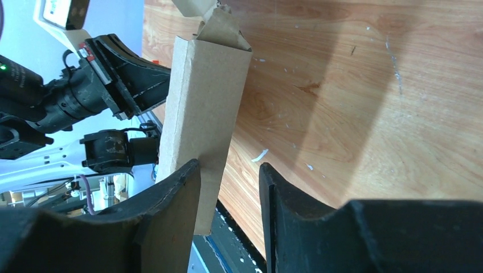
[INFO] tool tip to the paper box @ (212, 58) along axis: 40 mm
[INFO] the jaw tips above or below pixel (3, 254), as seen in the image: above
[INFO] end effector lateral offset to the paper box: left 9 mm
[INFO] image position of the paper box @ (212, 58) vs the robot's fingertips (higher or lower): higher
